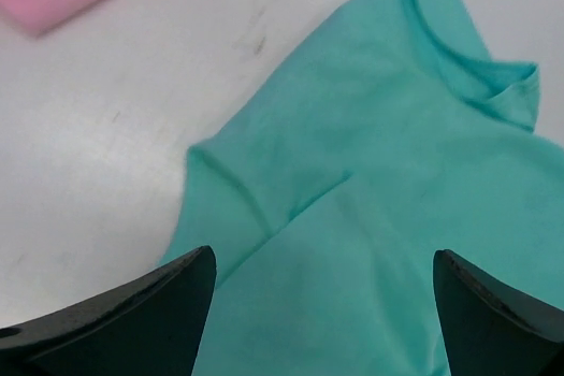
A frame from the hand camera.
Q1. If the gripper moves 6 centimetres in the direction it points, is it still short of the teal cloth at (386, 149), or not? True or false?
A1. true

Q2. I'm aiming for the teal cloth: left or right from here?
A2. right

